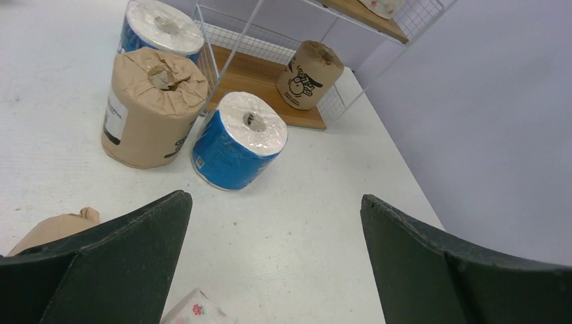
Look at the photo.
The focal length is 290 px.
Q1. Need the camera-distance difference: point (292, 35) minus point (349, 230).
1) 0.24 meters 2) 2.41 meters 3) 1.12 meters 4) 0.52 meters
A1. 1

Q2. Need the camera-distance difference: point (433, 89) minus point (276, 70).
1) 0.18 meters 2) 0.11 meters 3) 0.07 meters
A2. 2

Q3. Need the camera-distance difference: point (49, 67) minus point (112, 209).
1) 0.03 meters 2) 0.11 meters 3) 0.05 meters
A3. 3

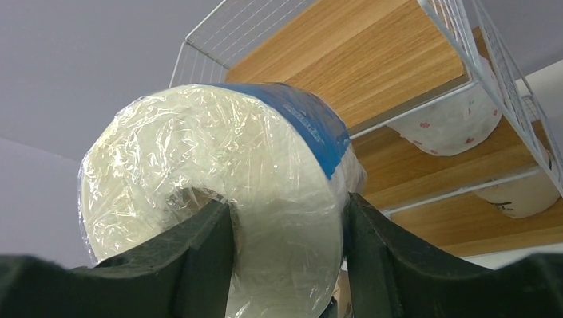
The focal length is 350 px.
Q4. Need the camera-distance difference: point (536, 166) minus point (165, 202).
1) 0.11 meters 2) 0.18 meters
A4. 2

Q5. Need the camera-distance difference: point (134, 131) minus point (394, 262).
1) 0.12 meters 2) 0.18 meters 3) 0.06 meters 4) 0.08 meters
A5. 3

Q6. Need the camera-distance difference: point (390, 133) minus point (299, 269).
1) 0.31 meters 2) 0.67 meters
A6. 1

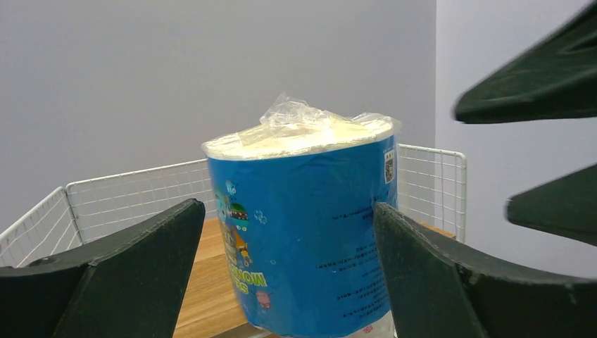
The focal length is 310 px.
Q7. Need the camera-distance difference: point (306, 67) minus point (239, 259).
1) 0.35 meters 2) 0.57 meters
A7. 1

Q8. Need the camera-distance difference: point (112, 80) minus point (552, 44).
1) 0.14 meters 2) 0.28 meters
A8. 2

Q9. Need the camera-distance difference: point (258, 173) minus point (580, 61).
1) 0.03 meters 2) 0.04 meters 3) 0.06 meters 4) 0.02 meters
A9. 2

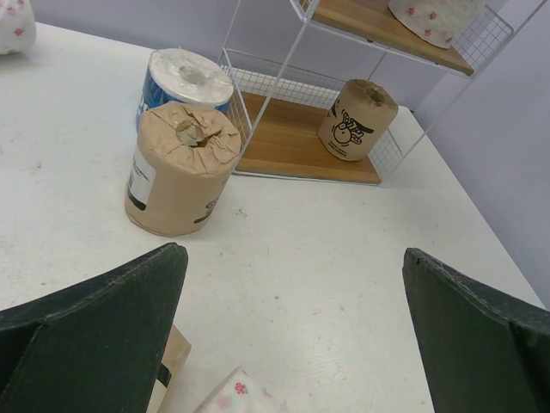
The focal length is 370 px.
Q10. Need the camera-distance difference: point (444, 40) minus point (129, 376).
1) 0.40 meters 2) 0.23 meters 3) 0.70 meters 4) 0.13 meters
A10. 1

